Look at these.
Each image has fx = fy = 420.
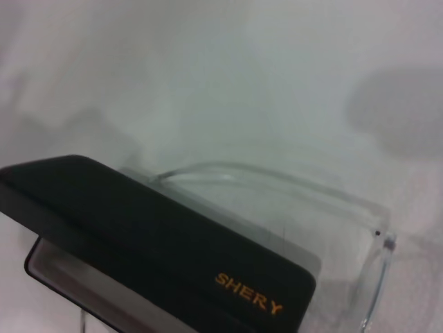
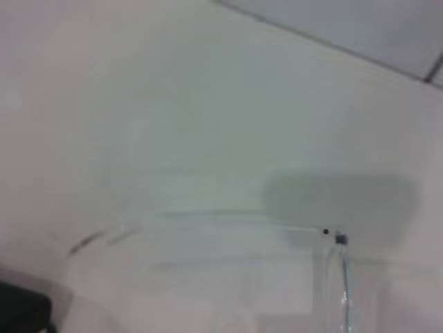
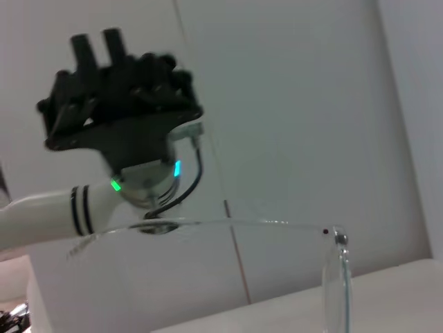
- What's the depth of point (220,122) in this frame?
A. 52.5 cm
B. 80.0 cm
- B.
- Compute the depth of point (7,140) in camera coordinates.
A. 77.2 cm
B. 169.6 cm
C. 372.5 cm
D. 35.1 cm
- A.
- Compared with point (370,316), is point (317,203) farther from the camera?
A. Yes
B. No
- A.
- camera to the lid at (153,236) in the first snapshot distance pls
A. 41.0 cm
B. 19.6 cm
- B.
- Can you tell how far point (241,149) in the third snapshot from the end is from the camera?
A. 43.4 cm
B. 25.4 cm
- B.
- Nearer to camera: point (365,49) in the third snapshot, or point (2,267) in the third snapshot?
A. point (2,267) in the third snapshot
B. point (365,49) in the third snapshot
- B.
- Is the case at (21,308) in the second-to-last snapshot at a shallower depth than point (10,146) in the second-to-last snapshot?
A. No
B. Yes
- B.
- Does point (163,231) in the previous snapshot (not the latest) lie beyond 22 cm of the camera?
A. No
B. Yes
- B.
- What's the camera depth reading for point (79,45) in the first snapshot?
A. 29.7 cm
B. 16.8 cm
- A.
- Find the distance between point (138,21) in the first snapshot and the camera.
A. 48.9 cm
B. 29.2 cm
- B.
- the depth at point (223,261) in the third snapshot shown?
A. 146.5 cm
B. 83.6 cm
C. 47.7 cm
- B.
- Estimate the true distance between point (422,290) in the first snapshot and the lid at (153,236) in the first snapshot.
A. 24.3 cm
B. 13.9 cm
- B.
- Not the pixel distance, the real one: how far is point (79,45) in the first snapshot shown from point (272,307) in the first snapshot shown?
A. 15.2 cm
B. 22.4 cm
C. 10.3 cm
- B.
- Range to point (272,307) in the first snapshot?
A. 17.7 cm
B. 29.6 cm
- A.
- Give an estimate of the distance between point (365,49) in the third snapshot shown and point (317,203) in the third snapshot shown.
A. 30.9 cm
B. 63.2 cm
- A.
